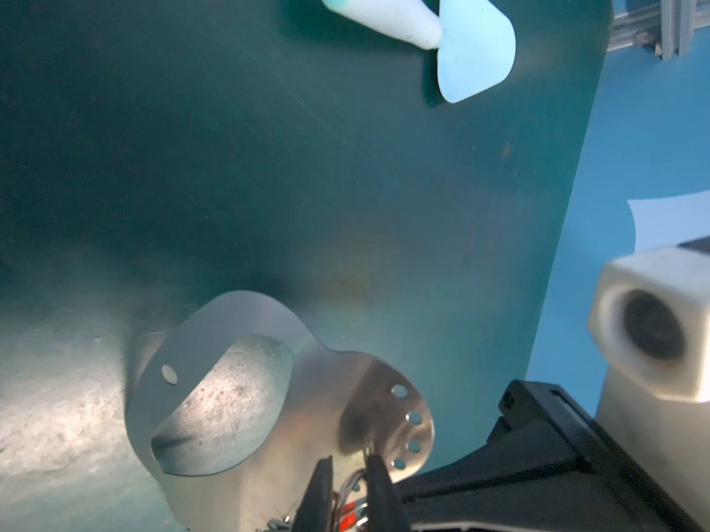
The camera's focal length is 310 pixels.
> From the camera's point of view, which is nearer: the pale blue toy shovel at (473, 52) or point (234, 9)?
point (234, 9)
